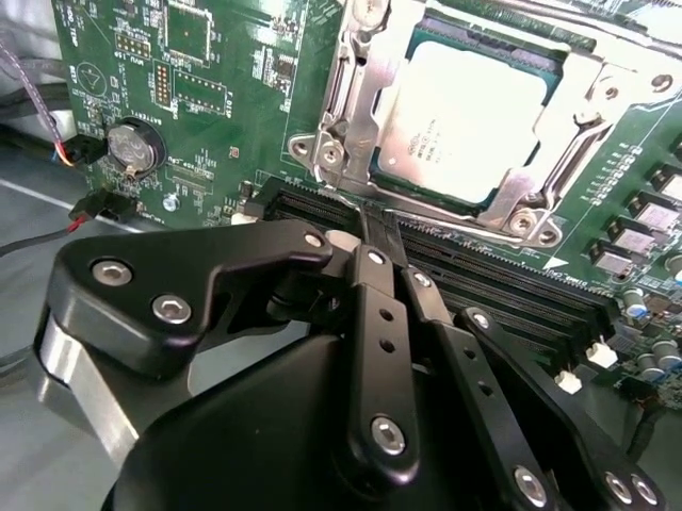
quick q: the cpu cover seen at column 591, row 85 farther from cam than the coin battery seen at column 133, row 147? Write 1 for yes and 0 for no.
0
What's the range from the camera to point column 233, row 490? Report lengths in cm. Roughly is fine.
About 5 cm.
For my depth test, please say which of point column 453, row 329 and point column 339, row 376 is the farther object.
Point column 453, row 329.
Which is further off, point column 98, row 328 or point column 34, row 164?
Point column 34, row 164.
